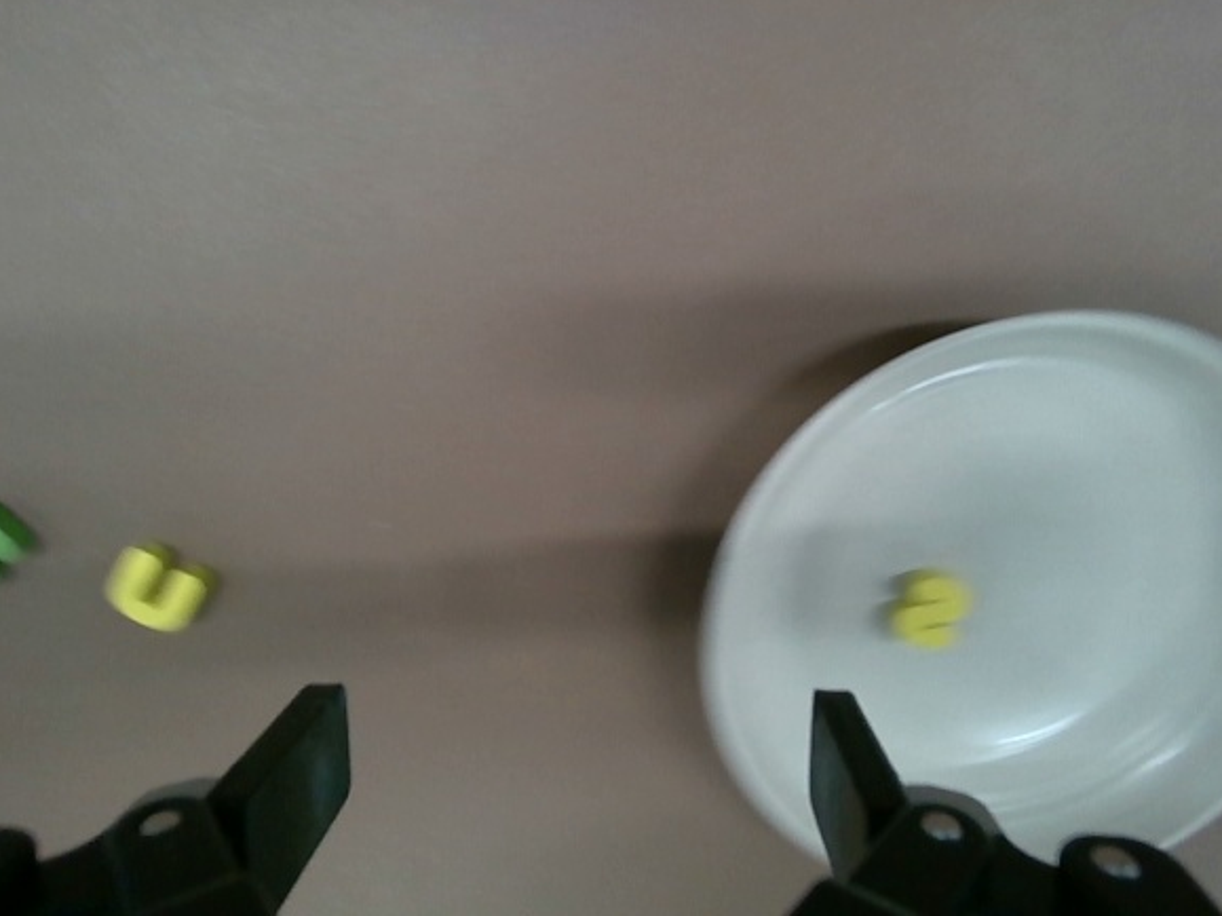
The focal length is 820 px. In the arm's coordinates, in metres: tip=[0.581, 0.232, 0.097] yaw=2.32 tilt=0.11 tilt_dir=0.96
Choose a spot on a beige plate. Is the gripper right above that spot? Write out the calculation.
Beige plate: pixel (1142, 433)
Spot straight below the gripper: (596, 528)
Offset right in the picture ≈ 0.172 m
Offset up in the picture ≈ 0.030 m
Picture right, in the arm's axes = (cos(yaw), sin(yaw)) = (cos(2.32), sin(2.32)) = (-0.681, 0.732)
Picture up, in the arm's axes = (-sin(yaw), cos(yaw)) = (-0.732, -0.681)
Move = offset right × picture right + offset up × picture up = 0.172 × (-0.681, 0.732) + 0.030 × (-0.732, -0.681) = (-0.139, 0.105) m
New position = tip + move = (0.581, 0.232) + (-0.139, 0.105) = (0.442, 0.337) m
Distance to move = √((-0.139)² + 0.105²) = 0.174 m
Lined up (within 0.02 m)? 0.174 ≥ 0.02, so no
